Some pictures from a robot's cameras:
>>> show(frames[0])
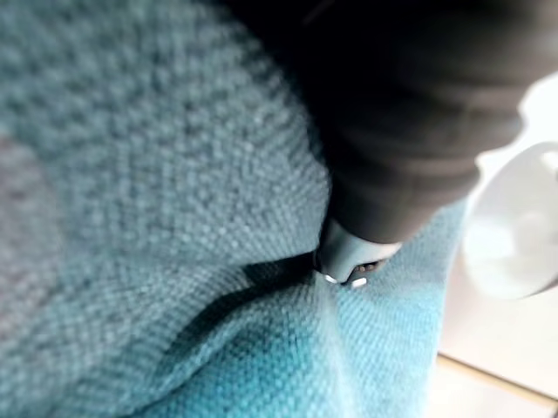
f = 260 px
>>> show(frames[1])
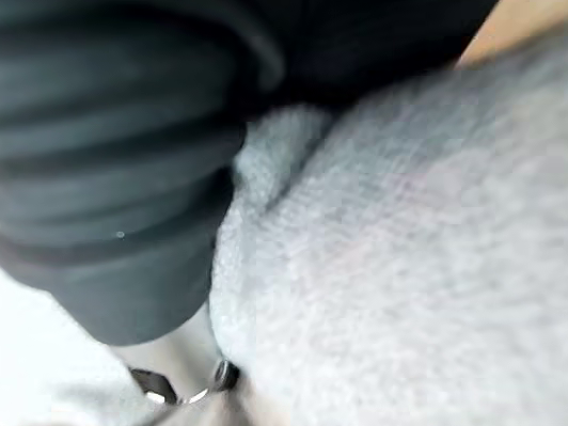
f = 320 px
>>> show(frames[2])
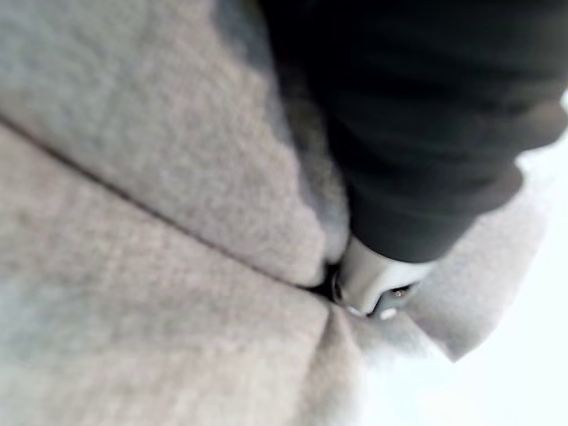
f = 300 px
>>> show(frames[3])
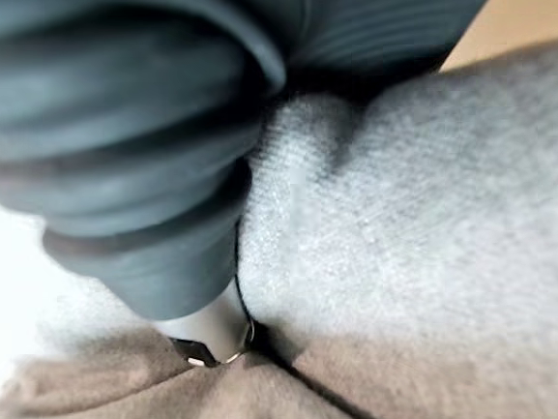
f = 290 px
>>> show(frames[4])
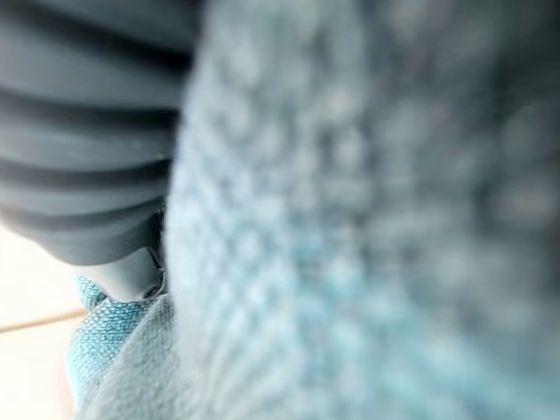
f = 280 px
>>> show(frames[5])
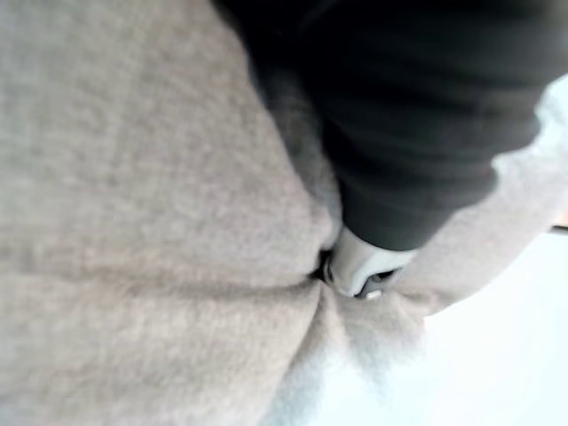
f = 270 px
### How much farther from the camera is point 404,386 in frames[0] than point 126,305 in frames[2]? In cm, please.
5.2

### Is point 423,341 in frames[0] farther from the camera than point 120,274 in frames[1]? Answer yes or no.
Yes

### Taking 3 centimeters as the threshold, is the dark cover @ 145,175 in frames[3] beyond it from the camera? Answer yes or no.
Yes

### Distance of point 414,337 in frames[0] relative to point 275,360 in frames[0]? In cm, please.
6.5

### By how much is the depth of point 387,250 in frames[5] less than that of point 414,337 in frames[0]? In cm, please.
2.6

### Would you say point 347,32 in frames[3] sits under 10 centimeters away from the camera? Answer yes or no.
Yes

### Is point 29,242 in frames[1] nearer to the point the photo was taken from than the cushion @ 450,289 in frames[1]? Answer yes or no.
No

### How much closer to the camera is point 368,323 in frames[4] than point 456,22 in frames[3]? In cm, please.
2.7

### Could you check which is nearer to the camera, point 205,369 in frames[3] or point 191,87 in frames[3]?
point 191,87 in frames[3]

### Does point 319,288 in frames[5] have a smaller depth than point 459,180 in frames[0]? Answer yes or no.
No

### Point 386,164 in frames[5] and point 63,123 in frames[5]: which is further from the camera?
point 386,164 in frames[5]

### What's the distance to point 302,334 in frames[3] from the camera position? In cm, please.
7.0

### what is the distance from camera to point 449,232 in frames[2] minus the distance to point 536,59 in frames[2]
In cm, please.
2.8

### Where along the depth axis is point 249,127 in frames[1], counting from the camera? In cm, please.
7.4

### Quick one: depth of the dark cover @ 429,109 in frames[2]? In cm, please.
4.8

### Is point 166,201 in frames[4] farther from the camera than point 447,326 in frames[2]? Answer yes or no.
No

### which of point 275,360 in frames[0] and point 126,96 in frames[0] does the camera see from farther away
point 275,360 in frames[0]

